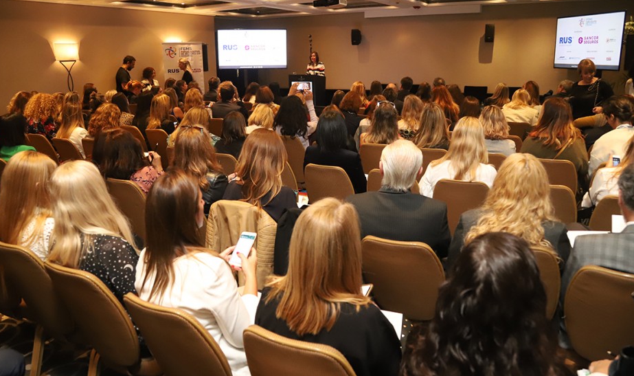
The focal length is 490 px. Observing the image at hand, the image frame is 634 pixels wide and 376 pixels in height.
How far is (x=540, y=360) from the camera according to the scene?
4.10 ft

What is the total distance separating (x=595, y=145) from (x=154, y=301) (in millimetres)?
4212

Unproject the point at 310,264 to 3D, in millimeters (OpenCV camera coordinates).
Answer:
(-21, 255, 1630)

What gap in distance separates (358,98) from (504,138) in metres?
2.76

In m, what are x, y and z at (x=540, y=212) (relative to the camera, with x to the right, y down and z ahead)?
(1.13, 0.13, 2.50)

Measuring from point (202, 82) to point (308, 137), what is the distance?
28.7ft

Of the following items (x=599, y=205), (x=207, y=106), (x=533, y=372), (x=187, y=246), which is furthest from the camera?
(x=207, y=106)

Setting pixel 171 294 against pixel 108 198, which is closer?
pixel 171 294

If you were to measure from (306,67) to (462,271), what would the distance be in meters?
16.1

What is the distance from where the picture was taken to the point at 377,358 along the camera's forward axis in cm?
162

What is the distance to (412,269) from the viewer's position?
2401 mm

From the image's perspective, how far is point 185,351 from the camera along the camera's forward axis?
1.76 metres

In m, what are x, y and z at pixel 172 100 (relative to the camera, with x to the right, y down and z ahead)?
(-2.19, -1.32, 7.44)

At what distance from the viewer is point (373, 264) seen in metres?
2.47

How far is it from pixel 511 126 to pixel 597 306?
5188 mm

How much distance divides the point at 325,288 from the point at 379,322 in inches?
8.3

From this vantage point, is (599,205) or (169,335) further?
(599,205)

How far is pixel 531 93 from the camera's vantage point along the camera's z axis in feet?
25.6

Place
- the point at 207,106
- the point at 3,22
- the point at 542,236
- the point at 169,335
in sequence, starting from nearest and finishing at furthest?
the point at 169,335
the point at 542,236
the point at 207,106
the point at 3,22

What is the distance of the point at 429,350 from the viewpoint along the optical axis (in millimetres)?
1335

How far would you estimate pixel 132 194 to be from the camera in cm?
359

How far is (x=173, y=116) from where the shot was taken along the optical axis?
278 inches

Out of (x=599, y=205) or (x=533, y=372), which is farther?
(x=599, y=205)
